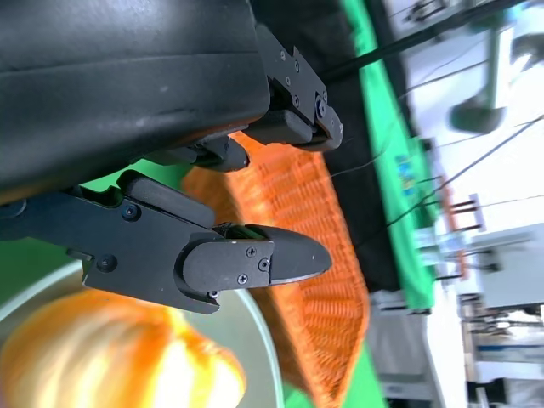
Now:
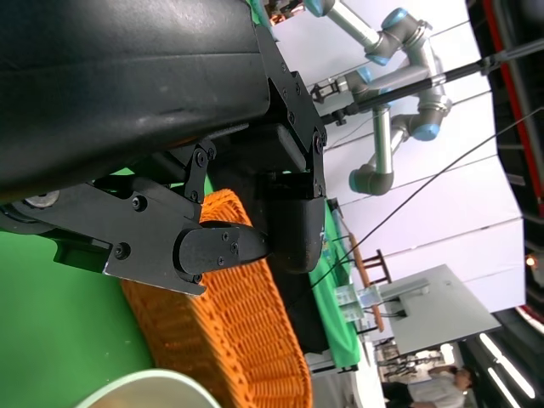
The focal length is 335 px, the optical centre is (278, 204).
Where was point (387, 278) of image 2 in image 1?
[480, 226]
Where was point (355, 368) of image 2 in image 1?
[428, 312]
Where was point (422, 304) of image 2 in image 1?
[521, 260]
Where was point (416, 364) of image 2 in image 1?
[509, 326]
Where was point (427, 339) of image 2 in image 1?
[519, 297]
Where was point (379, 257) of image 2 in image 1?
[472, 202]
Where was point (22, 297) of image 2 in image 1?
[92, 185]
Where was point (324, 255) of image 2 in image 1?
[405, 194]
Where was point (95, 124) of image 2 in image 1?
on the gripper
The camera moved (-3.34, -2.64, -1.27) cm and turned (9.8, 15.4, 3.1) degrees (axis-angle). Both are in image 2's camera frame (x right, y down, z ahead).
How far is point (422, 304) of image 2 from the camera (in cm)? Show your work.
Same point in image 1: (521, 260)
Lens distortion: small
With the camera's turn undone = (521, 260) rotated by (-9.8, -15.4, -3.1) degrees = (413, 299)
Disparity in x = 413 − 422 = -9 px, too small to triangulate
Depth by eye ≈ 132.3 cm
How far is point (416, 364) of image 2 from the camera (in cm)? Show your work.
Same point in image 1: (509, 326)
Lens distortion: small
With the camera's turn undone = (509, 326) rotated by (-9.8, -15.4, -3.1) degrees = (412, 364)
Disparity in x = 412 − 416 = -4 px, too small to triangulate
Depth by eye ≈ 409.6 cm
